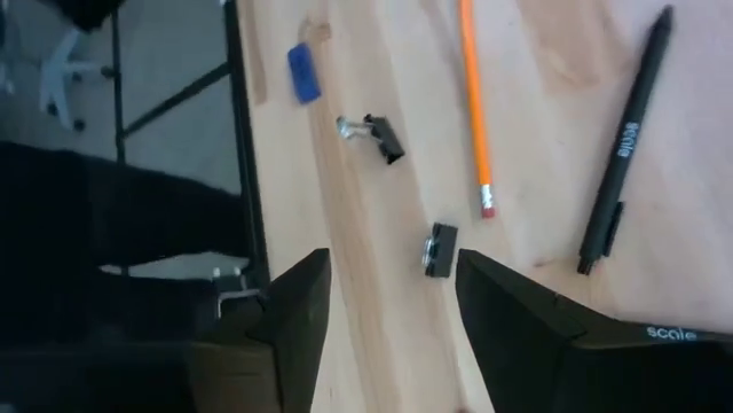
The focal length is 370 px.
- How far ahead, along the approach direction, is the orange pencil from the gripper fingers?
(A) 7.0 in
(B) 4.8 in
- A
- Move the end effector until it points at the orange pencil — how far in each direction, sideways and vertical?
(A) right: 2.2 in and up: 3.3 in
(B) right: 2.2 in and down: 3.3 in
(C) left: 2.2 in and down: 3.3 in
(D) left: 2.2 in and up: 3.3 in
- A
- How far does the arm still need to advance before the fingertips are even with the dark pen?
(A) 3.1 in
(B) 6.3 in
(C) 4.4 in
- A
